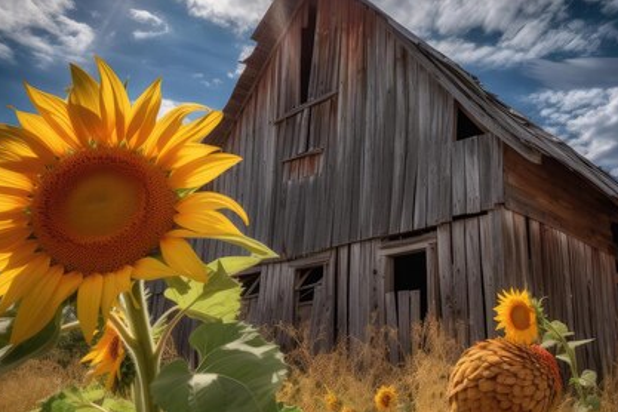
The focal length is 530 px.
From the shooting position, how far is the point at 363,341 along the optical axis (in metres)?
7.95

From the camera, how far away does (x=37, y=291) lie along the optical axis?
35.1 inches

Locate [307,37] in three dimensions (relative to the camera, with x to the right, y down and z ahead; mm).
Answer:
(-4, -3708, 11908)

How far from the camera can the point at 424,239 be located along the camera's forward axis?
782 centimetres

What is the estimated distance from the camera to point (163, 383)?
0.74 metres

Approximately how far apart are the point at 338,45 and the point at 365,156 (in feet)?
8.62

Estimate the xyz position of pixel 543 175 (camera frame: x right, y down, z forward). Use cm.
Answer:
(359, -47, 782)

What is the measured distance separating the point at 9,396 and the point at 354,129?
6.41 meters

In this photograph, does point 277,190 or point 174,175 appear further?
point 277,190

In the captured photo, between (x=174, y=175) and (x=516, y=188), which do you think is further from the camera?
(x=516, y=188)

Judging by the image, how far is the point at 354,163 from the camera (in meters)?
9.25

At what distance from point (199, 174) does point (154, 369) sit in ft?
1.18

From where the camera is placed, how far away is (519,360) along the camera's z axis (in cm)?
93

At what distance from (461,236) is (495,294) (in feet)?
3.34

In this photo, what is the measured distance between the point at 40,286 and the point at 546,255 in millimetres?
7567

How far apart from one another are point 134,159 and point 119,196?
0.26ft

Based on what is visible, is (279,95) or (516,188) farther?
(279,95)

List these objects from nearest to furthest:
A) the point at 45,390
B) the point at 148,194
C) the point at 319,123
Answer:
the point at 148,194
the point at 45,390
the point at 319,123

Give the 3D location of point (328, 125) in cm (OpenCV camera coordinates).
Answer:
(38, -152, 1002)

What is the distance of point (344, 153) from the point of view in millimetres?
9494

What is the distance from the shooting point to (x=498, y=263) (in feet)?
22.1

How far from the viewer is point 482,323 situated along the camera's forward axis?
22.0 ft

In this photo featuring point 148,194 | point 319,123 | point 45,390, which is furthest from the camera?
point 319,123
